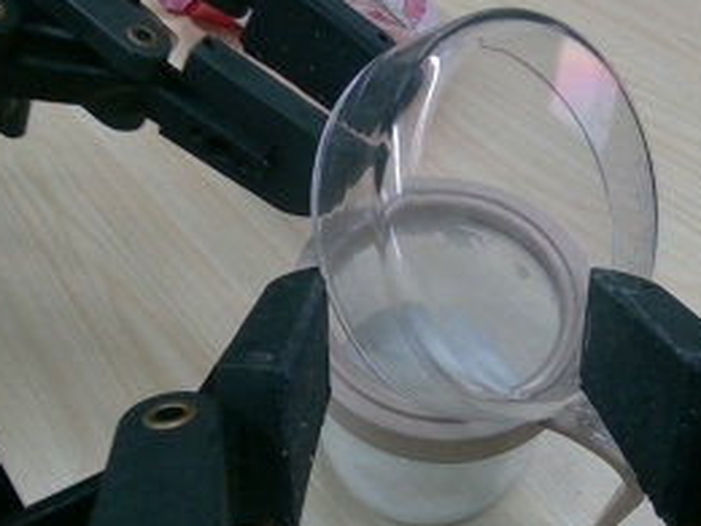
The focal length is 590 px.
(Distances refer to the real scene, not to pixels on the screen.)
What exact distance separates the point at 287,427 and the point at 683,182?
0.291 meters

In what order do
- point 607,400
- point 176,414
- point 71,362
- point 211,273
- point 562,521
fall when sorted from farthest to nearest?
point 211,273, point 71,362, point 562,521, point 607,400, point 176,414

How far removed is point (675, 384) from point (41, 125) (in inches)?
13.63

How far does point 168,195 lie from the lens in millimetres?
299

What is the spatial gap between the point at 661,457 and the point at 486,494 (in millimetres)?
132

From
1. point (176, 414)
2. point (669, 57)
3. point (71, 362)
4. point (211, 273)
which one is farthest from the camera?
point (669, 57)

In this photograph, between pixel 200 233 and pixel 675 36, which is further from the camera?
pixel 675 36

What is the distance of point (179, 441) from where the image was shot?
0.064 meters

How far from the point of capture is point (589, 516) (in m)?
0.199

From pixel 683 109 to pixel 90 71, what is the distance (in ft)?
1.043

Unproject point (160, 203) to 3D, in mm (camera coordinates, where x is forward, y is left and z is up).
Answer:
(296, 92, 29)

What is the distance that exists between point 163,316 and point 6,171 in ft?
0.423

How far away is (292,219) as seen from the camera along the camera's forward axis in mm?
287

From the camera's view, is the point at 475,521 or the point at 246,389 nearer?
the point at 246,389

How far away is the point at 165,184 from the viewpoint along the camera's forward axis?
303 mm

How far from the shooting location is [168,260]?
27.5 cm

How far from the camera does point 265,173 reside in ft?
0.426

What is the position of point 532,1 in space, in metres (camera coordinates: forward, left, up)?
(0.392, -0.125, 0.178)

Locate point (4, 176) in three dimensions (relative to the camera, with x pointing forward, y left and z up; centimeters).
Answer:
(31.2, 17.3, 4.3)

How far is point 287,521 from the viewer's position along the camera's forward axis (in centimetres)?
7.4

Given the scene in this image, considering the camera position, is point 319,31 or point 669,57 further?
point 669,57

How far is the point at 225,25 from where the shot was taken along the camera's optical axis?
14.98 inches

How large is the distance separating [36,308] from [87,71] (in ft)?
0.556
